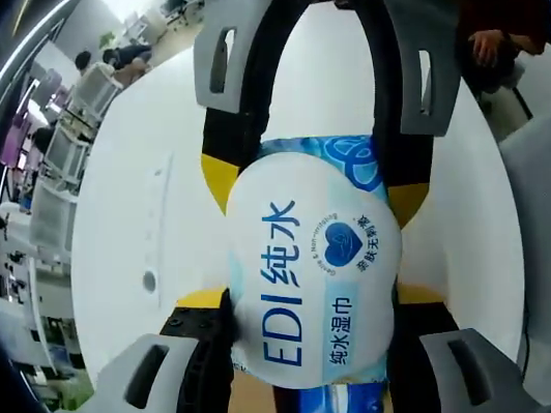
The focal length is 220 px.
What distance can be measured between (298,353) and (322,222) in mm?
58

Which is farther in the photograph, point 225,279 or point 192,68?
point 192,68

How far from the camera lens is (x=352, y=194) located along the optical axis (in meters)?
0.08

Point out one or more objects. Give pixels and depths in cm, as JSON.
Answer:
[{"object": "white tabletop", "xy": [139, 212], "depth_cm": 39.6}]

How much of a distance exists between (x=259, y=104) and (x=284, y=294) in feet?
0.26

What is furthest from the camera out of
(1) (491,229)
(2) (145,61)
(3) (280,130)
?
(2) (145,61)

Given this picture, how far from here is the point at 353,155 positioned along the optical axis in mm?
92

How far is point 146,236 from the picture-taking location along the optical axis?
37.0cm

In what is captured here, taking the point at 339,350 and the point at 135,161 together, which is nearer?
the point at 339,350

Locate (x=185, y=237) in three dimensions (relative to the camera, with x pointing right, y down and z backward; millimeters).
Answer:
(-145, 51, -331)

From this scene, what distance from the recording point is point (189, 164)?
1.216 feet

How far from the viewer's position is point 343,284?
0.253 ft

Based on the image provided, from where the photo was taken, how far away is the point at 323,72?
32.2cm

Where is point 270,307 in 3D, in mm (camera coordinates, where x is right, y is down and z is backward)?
(-3, 42, -85)

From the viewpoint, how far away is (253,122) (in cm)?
8.5

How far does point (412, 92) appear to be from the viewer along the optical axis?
0.186ft

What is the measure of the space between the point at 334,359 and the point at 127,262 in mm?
459

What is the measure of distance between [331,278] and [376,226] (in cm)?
2.7
